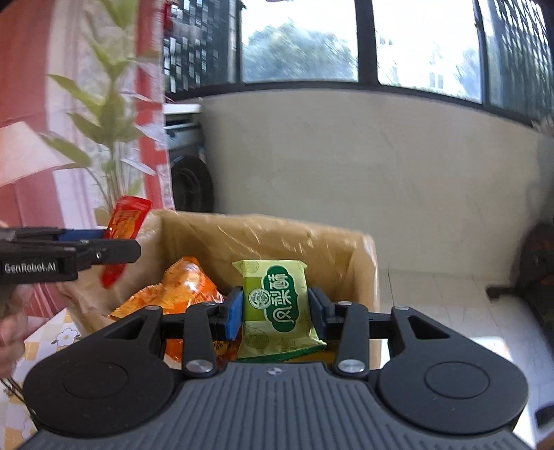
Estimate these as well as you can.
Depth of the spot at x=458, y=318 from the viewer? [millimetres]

1018 millimetres or so.

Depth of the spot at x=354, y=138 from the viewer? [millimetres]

1199 millimetres or so.

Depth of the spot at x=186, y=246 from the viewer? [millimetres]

347 millimetres or so.

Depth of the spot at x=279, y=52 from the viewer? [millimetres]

1229 millimetres or so.

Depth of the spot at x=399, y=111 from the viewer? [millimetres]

1082 millimetres or so.

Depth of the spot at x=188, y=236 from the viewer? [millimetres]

342 millimetres or so.

